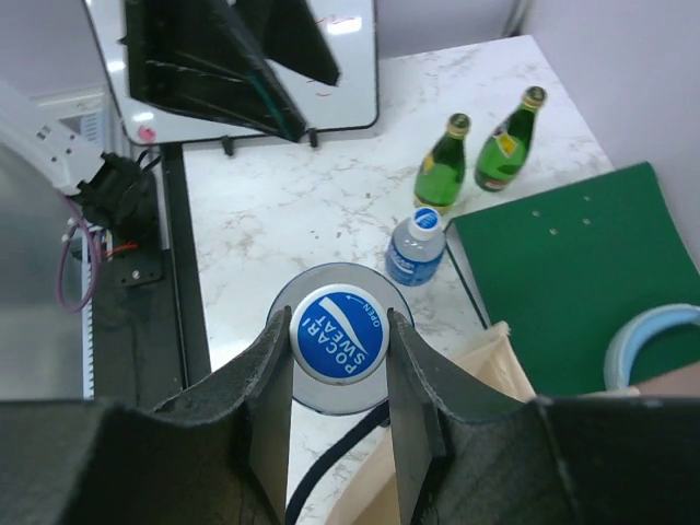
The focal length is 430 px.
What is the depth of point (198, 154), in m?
0.72
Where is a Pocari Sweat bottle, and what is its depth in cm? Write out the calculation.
Position in the image: (417, 246)
Endpoints: (391, 238), (442, 254)
Size in the image = √((442 - 391)² + (254 - 238)²) = 53 px
True size ≈ 5.7 cm
Distance from the camera = focal length × true size / size in the image = 430 × 5.7 / 53 = 46.2 cm
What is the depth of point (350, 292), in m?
0.13
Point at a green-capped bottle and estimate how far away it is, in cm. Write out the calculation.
Position in the image: (504, 153)
Endpoints: (496, 128), (529, 149)
Size in the image = √((529 - 496)² + (149 - 128)²) = 39 px
True size ≈ 5.7 cm
Distance from the camera = focal length × true size / size in the image = 430 × 5.7 / 39 = 62.8 cm
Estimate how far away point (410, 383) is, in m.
0.09
